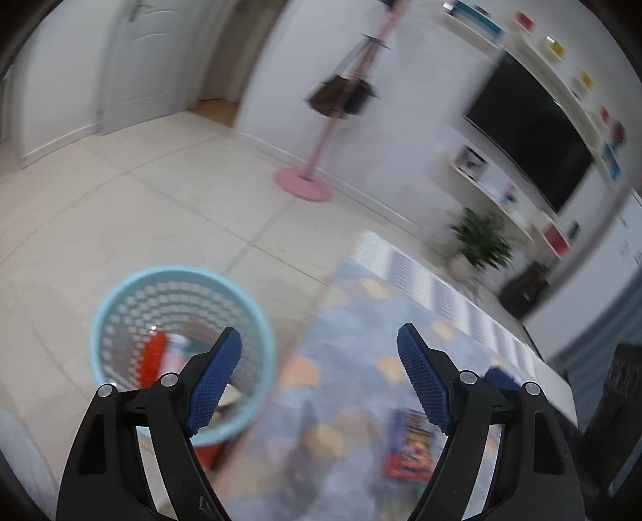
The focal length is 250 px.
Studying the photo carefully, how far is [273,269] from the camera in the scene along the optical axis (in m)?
0.912

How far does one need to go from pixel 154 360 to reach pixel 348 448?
36.0 cm

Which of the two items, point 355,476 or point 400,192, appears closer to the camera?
point 355,476

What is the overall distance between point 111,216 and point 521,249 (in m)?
2.565

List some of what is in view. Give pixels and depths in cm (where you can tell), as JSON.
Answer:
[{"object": "light blue perforated basket", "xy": [120, 296], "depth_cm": 27.2}, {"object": "wall television", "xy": [526, 128]}]

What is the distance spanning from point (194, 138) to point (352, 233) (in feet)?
4.177

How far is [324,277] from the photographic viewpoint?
1003 millimetres

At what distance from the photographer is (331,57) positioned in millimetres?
1136

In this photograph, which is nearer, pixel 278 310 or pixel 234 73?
pixel 278 310

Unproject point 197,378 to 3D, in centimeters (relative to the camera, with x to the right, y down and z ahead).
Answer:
(-4.2, 3.9, 7.0)

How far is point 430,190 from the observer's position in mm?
1504

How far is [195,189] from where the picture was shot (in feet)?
3.374

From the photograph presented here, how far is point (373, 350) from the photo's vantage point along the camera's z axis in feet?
1.053

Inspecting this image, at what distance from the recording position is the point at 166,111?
1484 millimetres

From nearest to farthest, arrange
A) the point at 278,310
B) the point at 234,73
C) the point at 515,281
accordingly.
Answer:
the point at 278,310 < the point at 515,281 < the point at 234,73

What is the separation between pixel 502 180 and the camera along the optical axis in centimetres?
128.9

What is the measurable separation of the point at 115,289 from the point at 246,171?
4.010ft

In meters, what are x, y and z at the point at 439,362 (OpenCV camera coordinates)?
(0.044, 0.036, 0.079)
